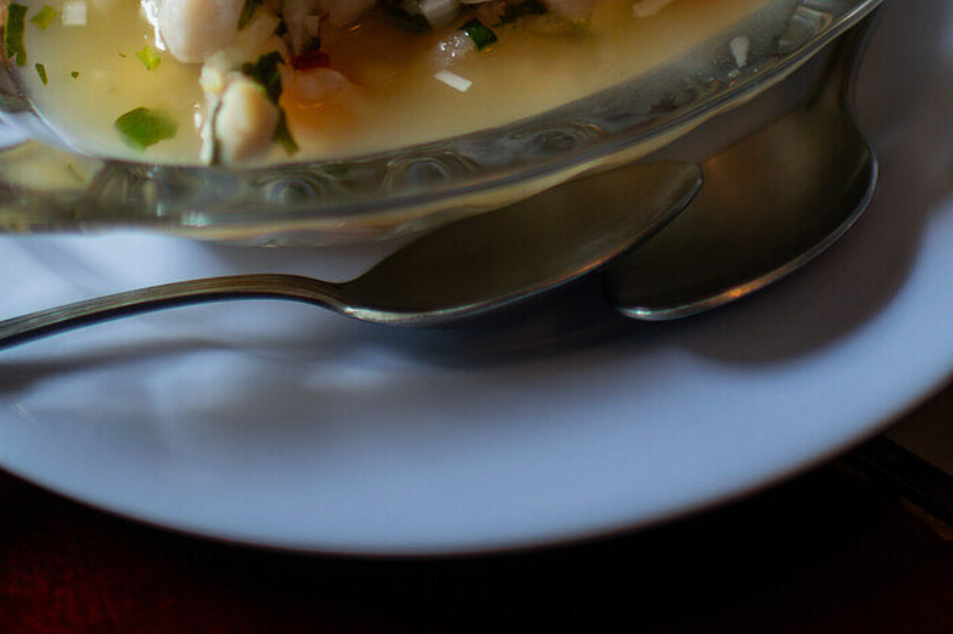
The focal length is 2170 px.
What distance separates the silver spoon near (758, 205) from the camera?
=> 35.3 centimeters
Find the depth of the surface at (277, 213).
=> 34.5 centimeters
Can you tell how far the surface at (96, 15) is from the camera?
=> 38.2 centimeters
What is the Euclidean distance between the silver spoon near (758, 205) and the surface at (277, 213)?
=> 7.8 centimeters
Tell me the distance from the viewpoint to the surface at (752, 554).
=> 32.8 centimeters
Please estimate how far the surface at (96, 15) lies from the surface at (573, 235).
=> 9.5 centimeters
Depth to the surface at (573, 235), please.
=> 34.8 centimeters
